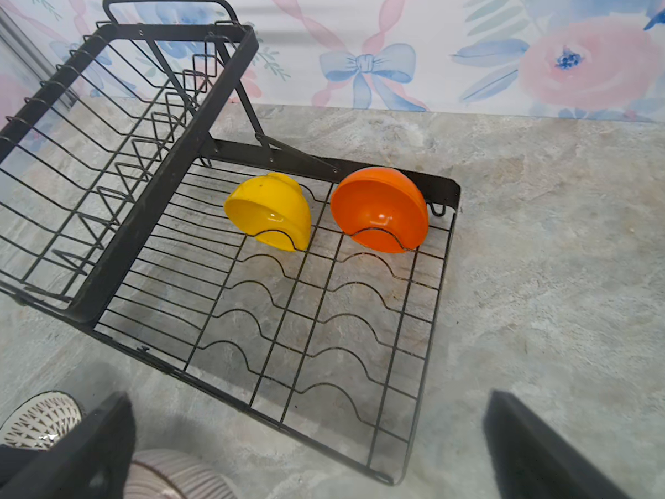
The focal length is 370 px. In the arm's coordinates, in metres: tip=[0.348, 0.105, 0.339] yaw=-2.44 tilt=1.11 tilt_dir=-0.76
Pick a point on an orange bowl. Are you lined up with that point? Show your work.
Orange bowl: at (377, 203)
Spot straight below the gripper: (379, 468)
Offset right in the picture ~ 0.029 m
Offset up in the picture ~ 0.237 m
Picture right, in the arm's axes = (cos(yaw), sin(yaw)) = (cos(-2.44), sin(-2.44)) = (-0.764, -0.645)
Picture up, in the arm's axes = (-sin(yaw), cos(yaw)) = (0.645, -0.764)
Move = offset right * picture right + offset up * picture up = 0.029 * (-0.764, -0.645) + 0.237 * (0.645, -0.764) = (0.131, -0.200) m
Target = tip + move = (0.348, 0.105) + (0.131, -0.200) = (0.479, -0.095) m
Length of the move = sqrt(0.131**2 + (-0.200)**2) = 0.239 m
Lined up (within 0.02 m)? 0.239 >= 0.02, so no
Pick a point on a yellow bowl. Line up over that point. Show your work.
Yellow bowl: at (270, 205)
Spot straight below the gripper: (379, 468)
Offset right in the picture ~ -0.086 m
Offset up in the picture ~ 0.221 m
Picture right, in the arm's axes = (cos(yaw), sin(yaw)) = (cos(-2.44), sin(-2.44)) = (-0.764, -0.645)
Picture up, in the arm's axes = (-sin(yaw), cos(yaw)) = (0.645, -0.764)
Move = offset right * picture right + offset up * picture up = -0.086 * (-0.764, -0.645) + 0.221 * (0.645, -0.764) = (0.208, -0.113) m
Target = tip + move = (0.348, 0.105) + (0.208, -0.113) = (0.556, -0.008) m
Length of the move = sqrt(0.208**2 + (-0.113)**2) = 0.237 m
Lined up before moving (within 0.02 m)? 0.237 >= 0.02, so no
